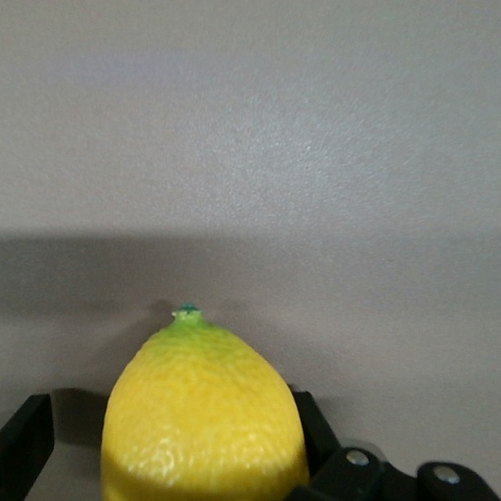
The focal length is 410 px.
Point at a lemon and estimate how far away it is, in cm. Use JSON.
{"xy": [201, 425], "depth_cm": 9.7}
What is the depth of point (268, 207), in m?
0.144
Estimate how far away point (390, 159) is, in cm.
14.4
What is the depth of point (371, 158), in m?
0.143
